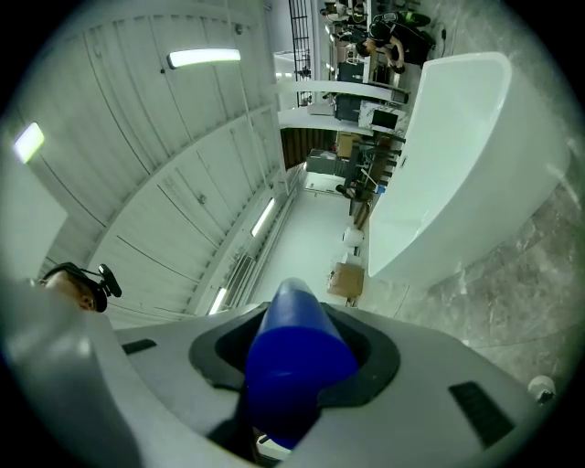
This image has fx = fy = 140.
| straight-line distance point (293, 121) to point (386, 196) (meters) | 3.3 |
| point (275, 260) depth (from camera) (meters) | 3.9 |
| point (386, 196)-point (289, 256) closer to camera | point (386, 196) |
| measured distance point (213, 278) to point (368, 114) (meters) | 3.8 |
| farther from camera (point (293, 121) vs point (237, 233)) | point (293, 121) |
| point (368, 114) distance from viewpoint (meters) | 1.7 |
